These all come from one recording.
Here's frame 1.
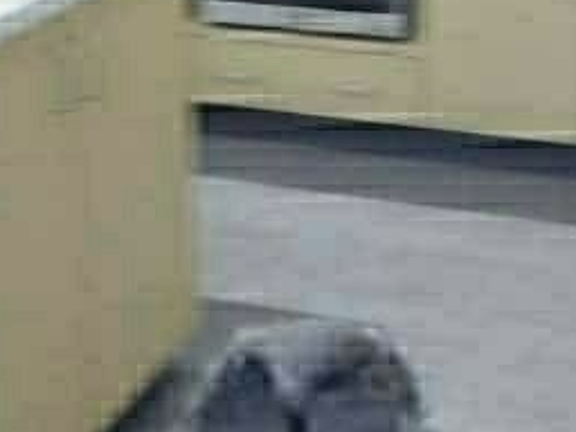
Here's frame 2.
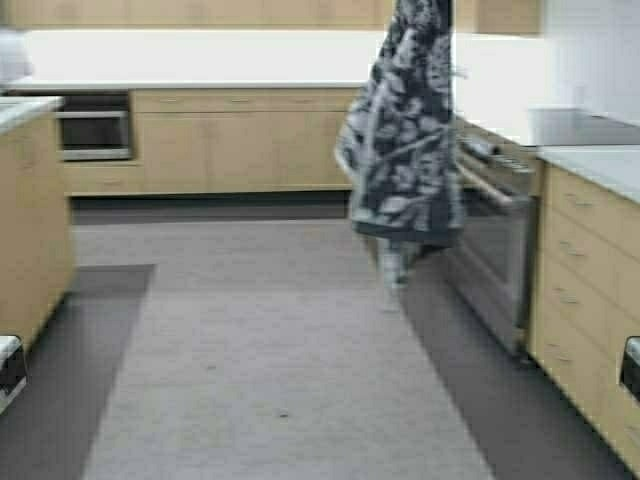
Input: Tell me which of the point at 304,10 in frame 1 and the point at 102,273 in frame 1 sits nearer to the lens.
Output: The point at 102,273 in frame 1.
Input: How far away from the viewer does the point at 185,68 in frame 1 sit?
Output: 2.38 meters.
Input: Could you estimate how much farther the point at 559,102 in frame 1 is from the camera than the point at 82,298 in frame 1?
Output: 1.23 meters.
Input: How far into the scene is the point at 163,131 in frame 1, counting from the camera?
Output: 2.34 meters.
